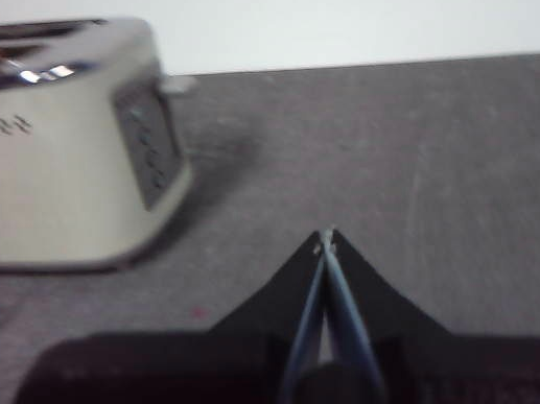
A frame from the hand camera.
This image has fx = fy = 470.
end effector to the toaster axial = 21.4 centimetres.
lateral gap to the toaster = Left 17.4 centimetres.
